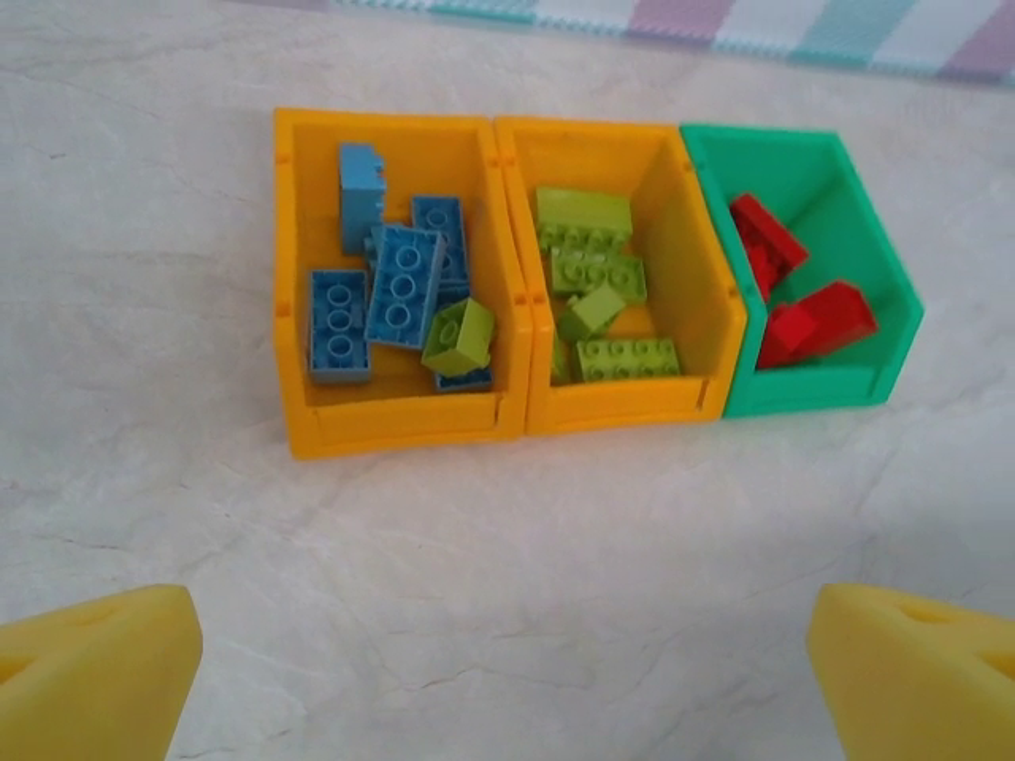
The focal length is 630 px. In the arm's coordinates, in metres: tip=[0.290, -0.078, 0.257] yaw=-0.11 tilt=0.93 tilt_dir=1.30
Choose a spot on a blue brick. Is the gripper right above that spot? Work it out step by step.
Blue brick: at (360, 167)
Going straight down, the gripper lands at: (395, 669)
Gap right in the image ≈ -0.040 m
Gap up in the image ≈ 0.247 m
Image right, in the arm's axes = (cos(yaw), sin(yaw)) = (cos(-0.11), sin(-0.11)) = (0.994, -0.110)
Image up, in the arm's axes = (-sin(yaw), cos(yaw)) = (0.110, 0.994)
Move = gap right · image right + gap up · image up = -0.040 · (0.994, -0.110) + 0.247 · (0.110, 0.994) = (-0.013, 0.250) m
Target = tip + move = (0.290, -0.078) + (-0.013, 0.250) = (0.277, 0.172) m
Distance to move = √((-0.013)² + 0.250²) = 0.250 m
Lined up (within 0.02 m)? 0.250 ≥ 0.02, so no
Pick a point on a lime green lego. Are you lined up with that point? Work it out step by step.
Lime green lego: at (455, 349)
Going straight down, the gripper lands at: (395, 669)
Gap right in the image ≈ 0.016 m
Gap up in the image ≈ 0.145 m
Image right, in the arm's axes = (cos(yaw), sin(yaw)) = (cos(-0.11), sin(-0.11)) = (0.994, -0.110)
Image up, in the arm's axes = (-sin(yaw), cos(yaw)) = (0.110, 0.994)
Move = gap right · image right + gap up · image up = 0.016 · (0.994, -0.110) + 0.145 · (0.110, 0.994) = (0.032, 0.142) m
Target = tip + move = (0.290, -0.078) + (0.032, 0.142) = (0.322, 0.064) m
Distance to move = √(0.032² + 0.142²) = 0.146 m
Lined up (within 0.02 m)? 0.146 ≥ 0.02, so no
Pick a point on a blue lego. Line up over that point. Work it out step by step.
Blue lego: at (340, 352)
Going straight down, the gripper lands at: (395, 669)
Gap right in the image ≈ -0.043 m
Gap up in the image ≈ 0.161 m
Image right, in the arm's axes = (cos(yaw), sin(yaw)) = (cos(-0.11), sin(-0.11)) = (0.994, -0.110)
Image up, in the arm's axes = (-sin(yaw), cos(yaw)) = (0.110, 0.994)
Move = gap right · image right + gap up · image up = -0.043 · (0.994, -0.110) + 0.161 · (0.110, 0.994) = (-0.025, 0.165) m
Target = tip + move = (0.290, -0.078) + (-0.025, 0.165) = (0.265, 0.087) m
Distance to move = √((-0.025)² + 0.165²) = 0.167 m
Lined up before moving (within 0.02 m)? 0.167 ≥ 0.02, so no
